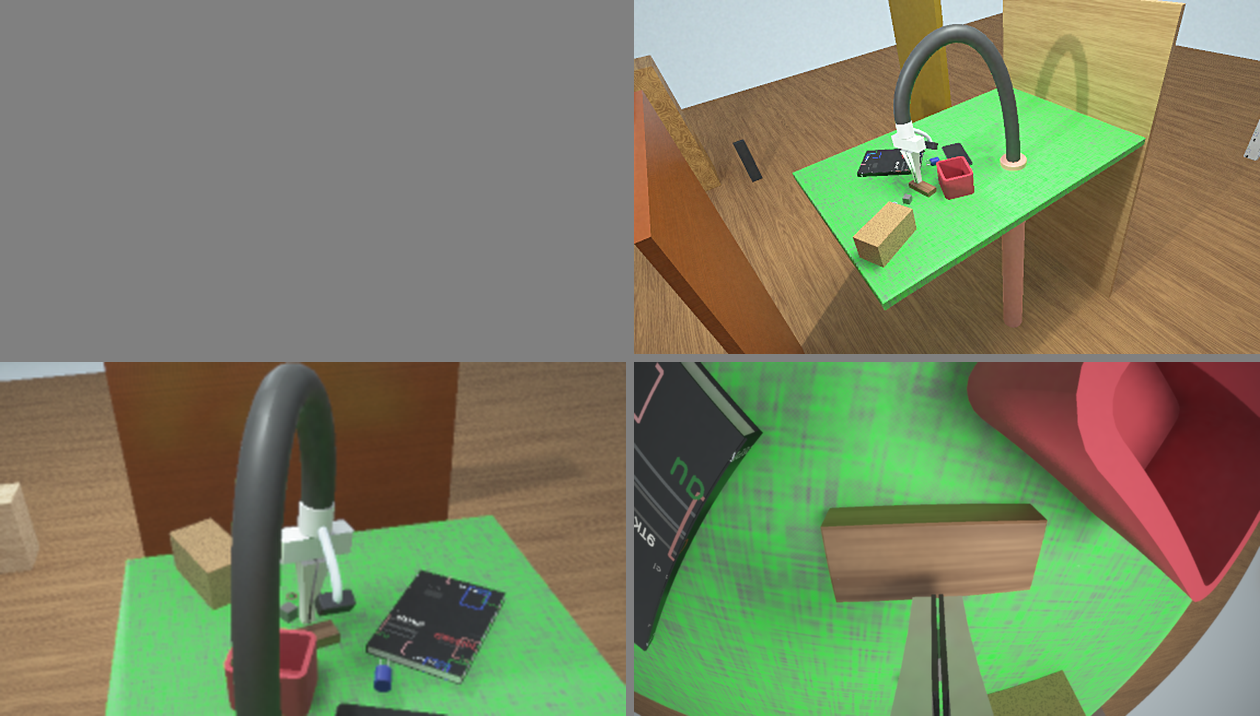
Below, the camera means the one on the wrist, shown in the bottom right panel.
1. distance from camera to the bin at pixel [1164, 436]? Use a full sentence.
The range from the camera to the bin at pixel [1164, 436] is 4.7 inches.
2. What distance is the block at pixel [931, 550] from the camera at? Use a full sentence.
By my estimate, the block at pixel [931, 550] is 4.4 inches from the camera.
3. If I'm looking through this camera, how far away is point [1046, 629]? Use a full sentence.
In camera coordinates, point [1046, 629] has a depth of 7.2 inches.
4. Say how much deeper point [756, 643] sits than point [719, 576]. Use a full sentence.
The distance from the camera to point [756, 643] minus the distance to point [719, 576] comes out to 1.1 inches.
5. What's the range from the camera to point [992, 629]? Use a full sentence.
In camera coordinates, point [992, 629] has a depth of 6.8 inches.
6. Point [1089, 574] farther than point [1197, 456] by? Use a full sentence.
The additional distance from the camera to point [1089, 574], beyond point [1197, 456], is 2.6 inches.
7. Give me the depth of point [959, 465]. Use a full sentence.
Relative to the camera, point [959, 465] sits at a depth of 4.6 inches.
